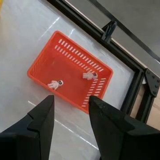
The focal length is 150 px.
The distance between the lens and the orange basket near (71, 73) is 34.3 centimeters.
